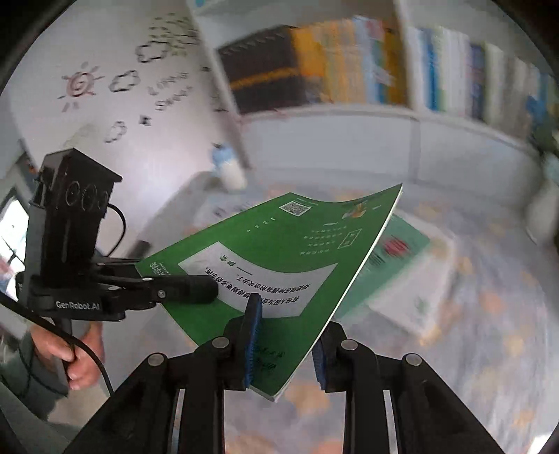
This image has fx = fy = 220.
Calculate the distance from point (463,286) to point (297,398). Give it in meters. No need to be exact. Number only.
0.30
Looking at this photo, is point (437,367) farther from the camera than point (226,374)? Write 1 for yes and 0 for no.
1
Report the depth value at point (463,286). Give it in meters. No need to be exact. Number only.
0.25
